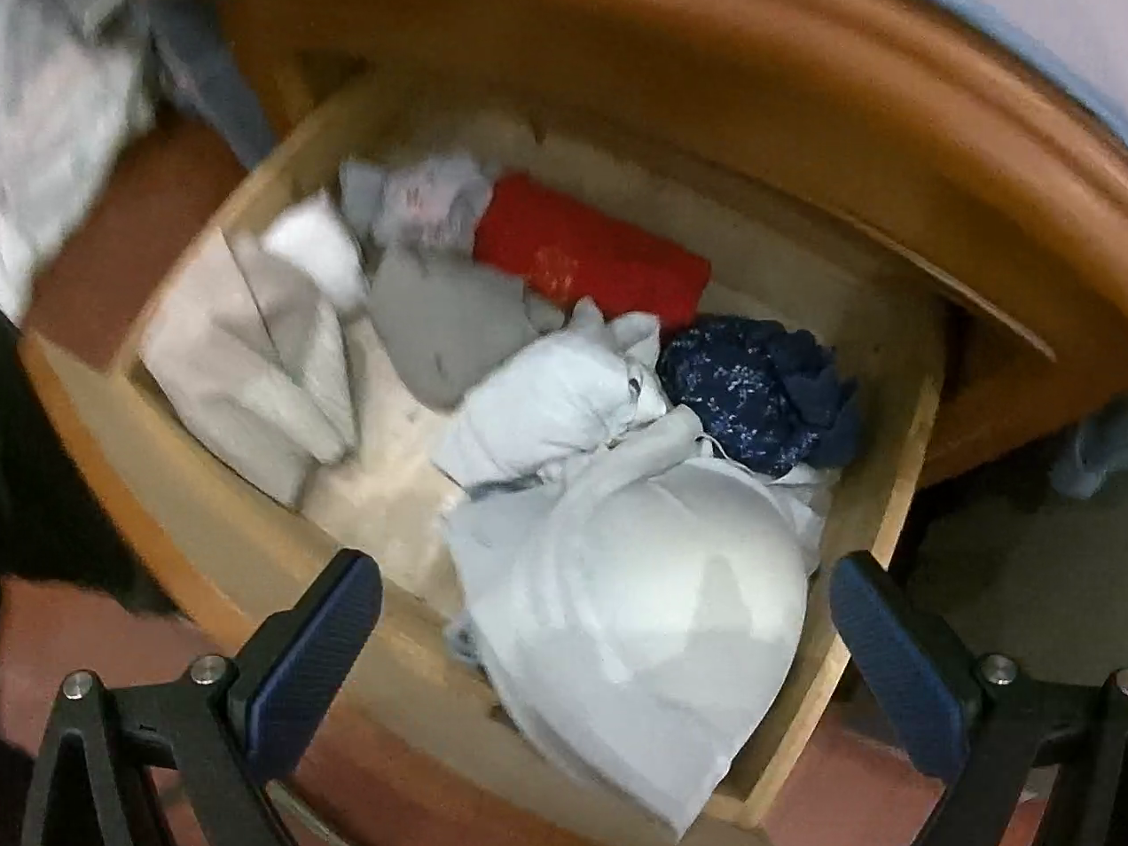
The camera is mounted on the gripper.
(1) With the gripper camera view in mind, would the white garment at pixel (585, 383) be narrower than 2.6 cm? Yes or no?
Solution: No
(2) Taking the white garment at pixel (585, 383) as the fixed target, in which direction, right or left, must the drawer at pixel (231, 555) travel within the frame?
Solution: right
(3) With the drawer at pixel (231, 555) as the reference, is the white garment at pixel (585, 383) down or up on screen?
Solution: up
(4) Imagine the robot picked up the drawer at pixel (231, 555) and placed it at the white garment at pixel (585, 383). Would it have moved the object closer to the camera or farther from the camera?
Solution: farther
